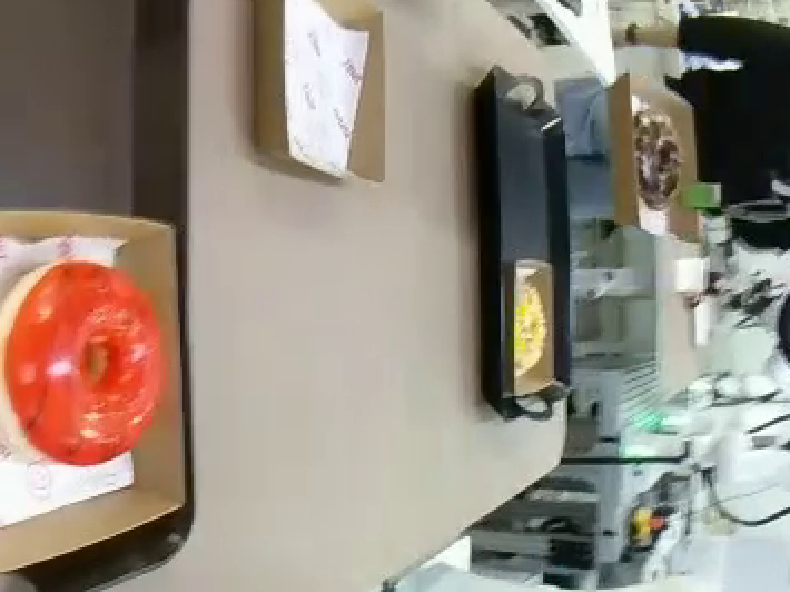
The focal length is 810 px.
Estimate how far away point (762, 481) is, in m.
2.549
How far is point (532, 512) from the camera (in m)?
2.736
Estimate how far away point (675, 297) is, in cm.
251.9
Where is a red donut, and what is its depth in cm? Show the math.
Location: (79, 361)
Opposite edges: (84, 261), (84, 466)
Size in pixels = 466 - 261 = 205 px
Actual size ≈ 9.1 cm
Distance from the camera = focal length · actual size / size in pixels = 810 · 9.1 / 205 = 36.0 cm
